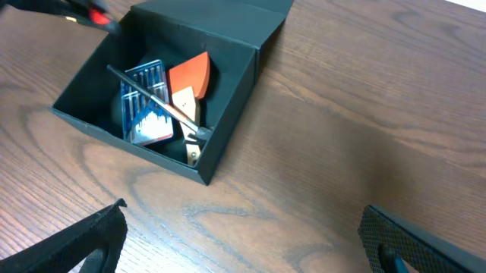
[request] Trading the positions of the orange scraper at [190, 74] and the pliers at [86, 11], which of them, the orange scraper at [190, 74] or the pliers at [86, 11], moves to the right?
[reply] the pliers
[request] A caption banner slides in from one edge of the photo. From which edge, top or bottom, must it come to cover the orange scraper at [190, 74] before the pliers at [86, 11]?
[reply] bottom
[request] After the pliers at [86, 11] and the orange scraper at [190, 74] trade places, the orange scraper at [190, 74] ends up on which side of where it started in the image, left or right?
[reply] left
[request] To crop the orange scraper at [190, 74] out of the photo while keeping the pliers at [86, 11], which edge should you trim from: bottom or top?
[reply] bottom
